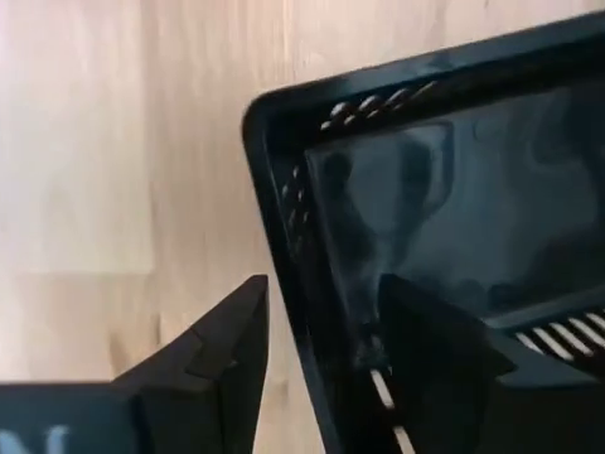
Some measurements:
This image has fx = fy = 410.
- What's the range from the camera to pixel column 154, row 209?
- 0.142 metres.
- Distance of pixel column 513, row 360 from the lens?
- 0.064 metres.
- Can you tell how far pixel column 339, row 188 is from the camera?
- 0.148 metres.
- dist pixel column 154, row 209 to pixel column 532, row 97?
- 0.140 metres.
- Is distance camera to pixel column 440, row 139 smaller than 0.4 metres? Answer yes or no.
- Yes.
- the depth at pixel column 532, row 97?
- 0.147 metres.
